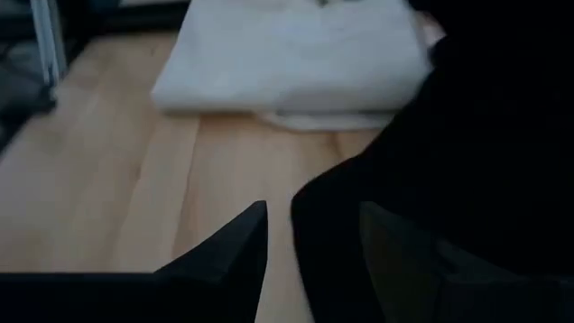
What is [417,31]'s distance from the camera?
1.062 ft

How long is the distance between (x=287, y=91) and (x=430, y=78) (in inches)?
5.38

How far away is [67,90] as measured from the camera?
0.360 metres

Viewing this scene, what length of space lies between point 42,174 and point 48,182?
15 mm

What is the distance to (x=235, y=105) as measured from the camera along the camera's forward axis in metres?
0.296

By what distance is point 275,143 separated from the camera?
11.04 inches

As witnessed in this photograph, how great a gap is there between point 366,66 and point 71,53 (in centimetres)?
40.3

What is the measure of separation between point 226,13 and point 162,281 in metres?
0.383

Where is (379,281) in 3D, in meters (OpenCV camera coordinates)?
(0.028, 0.036, 0.088)

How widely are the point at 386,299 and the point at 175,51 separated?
339 mm

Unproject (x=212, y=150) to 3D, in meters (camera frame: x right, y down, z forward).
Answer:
(-0.071, -0.011, 0.279)

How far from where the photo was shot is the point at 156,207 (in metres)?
0.240

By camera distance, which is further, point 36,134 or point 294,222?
point 36,134

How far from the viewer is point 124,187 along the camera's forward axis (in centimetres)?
25.6

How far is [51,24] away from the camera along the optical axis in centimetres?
37.6

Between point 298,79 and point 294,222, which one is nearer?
point 294,222

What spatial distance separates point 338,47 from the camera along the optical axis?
0.320 meters

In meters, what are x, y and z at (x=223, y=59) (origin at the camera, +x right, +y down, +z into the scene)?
(-0.070, -0.111, 0.321)

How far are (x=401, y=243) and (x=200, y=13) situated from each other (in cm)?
38.0

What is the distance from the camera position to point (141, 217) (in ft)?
0.770

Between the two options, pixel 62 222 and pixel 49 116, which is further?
pixel 49 116
